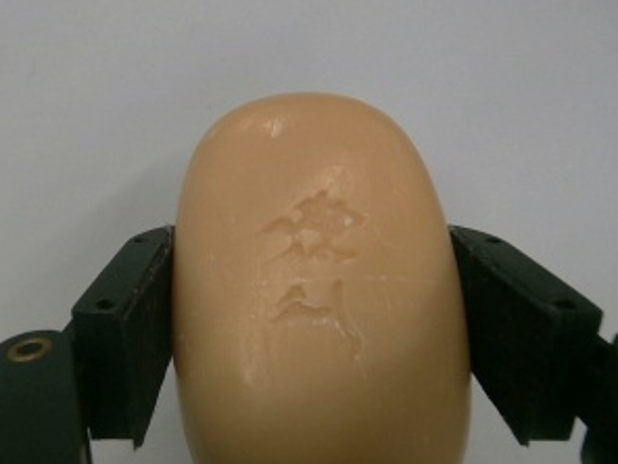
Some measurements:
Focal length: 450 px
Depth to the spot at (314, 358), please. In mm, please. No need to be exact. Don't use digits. seventy-three millimetres
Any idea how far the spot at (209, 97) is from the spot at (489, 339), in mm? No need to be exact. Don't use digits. one hundred forty-six millimetres
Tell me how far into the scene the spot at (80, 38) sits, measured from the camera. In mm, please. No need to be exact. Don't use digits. one hundred ninety-four millimetres
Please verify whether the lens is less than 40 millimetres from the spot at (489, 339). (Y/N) N
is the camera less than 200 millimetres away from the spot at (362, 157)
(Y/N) Y
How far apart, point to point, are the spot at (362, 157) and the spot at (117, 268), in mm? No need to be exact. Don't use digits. forty-nine millimetres
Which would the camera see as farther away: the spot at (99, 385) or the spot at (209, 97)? the spot at (209, 97)
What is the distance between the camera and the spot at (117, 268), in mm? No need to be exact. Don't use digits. seventy-eight millimetres
